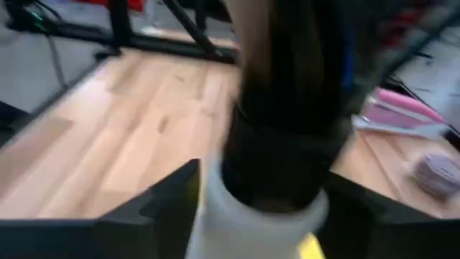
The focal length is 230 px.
The spray bottle @ 269,208 is located 3.7 centimeters from the end effector's fingertips.
